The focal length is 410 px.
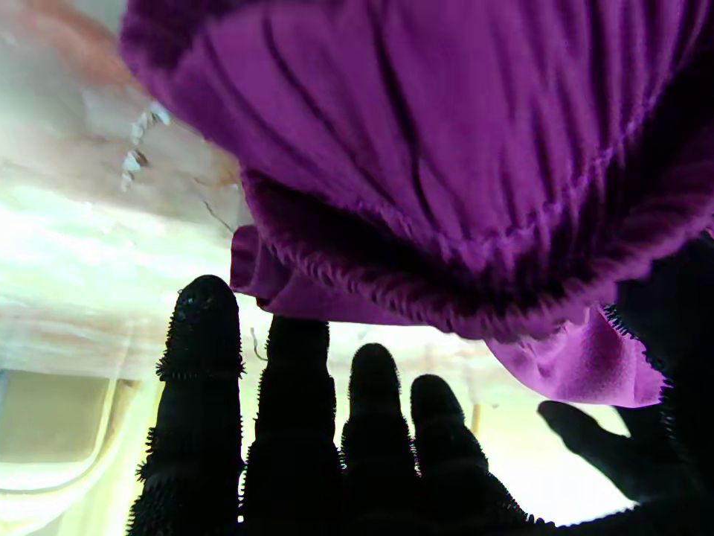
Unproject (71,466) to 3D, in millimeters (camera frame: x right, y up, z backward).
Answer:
(-269, -187, -397)

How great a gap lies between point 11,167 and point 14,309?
148 mm

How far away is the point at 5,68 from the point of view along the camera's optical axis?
84 millimetres

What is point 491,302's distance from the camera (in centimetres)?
8.7

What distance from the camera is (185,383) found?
0.085 m

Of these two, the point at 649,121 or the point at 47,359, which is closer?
the point at 649,121

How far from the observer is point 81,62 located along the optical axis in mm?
81

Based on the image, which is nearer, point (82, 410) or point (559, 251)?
point (559, 251)

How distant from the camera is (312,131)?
0.237 feet

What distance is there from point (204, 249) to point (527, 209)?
114 mm

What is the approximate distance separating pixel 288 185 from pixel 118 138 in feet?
0.150

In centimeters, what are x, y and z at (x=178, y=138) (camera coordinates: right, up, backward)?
(-4.1, 3.0, -9.8)

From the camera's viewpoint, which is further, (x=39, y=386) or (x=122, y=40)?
(x=39, y=386)

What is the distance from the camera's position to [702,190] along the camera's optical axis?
0.062 metres

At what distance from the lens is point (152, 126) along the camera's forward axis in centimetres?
9.5

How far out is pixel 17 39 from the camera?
3.05 inches

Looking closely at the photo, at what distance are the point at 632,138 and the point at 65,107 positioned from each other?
0.113m
